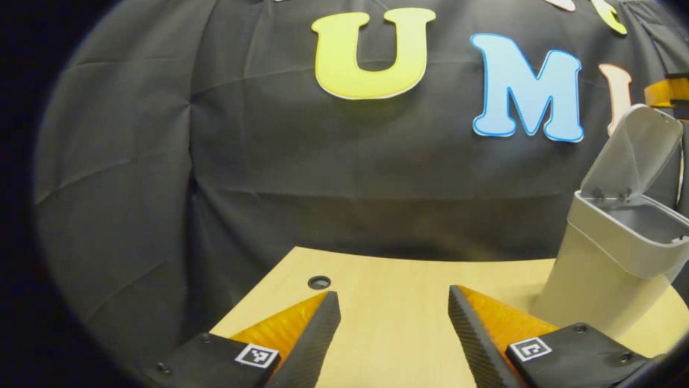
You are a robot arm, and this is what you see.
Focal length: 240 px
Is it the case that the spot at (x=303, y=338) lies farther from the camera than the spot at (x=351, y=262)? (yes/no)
no
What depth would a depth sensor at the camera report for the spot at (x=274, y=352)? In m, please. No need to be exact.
approx. 0.07 meters
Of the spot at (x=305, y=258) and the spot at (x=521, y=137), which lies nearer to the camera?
the spot at (x=521, y=137)
